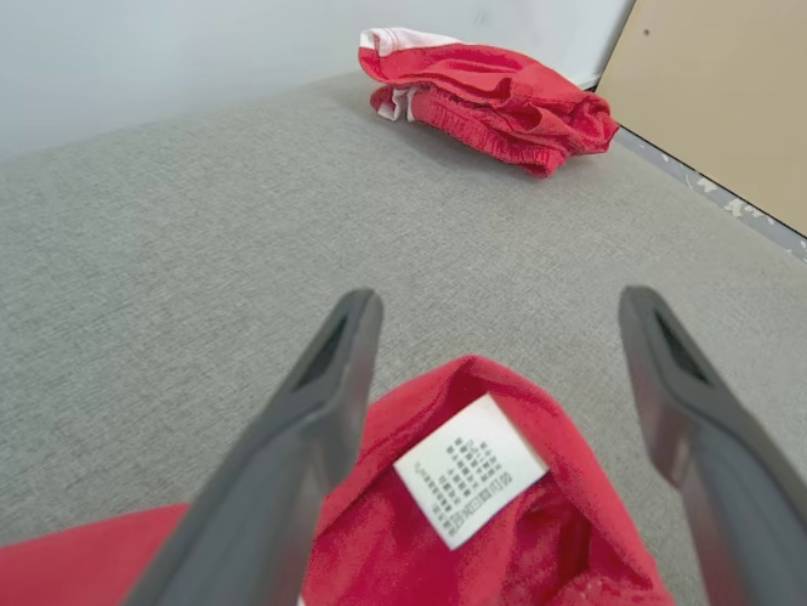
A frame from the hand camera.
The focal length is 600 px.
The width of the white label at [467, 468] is 3 cm.
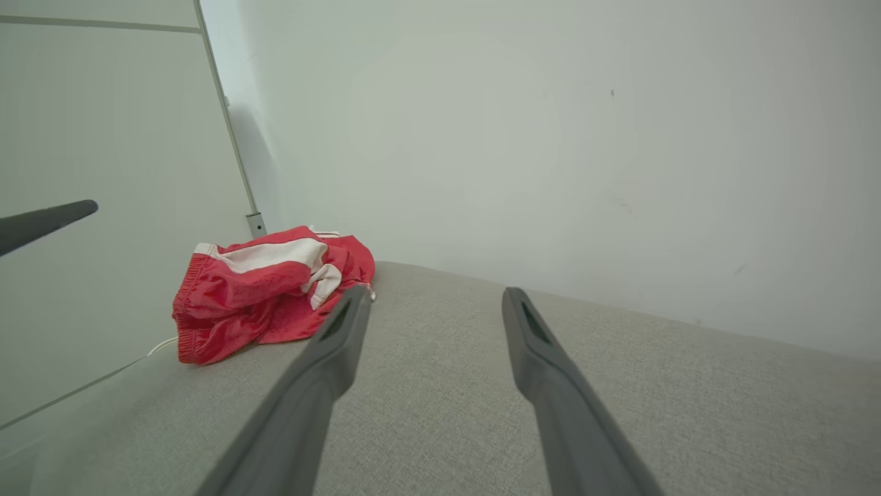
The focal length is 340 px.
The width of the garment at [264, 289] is 12 cm.
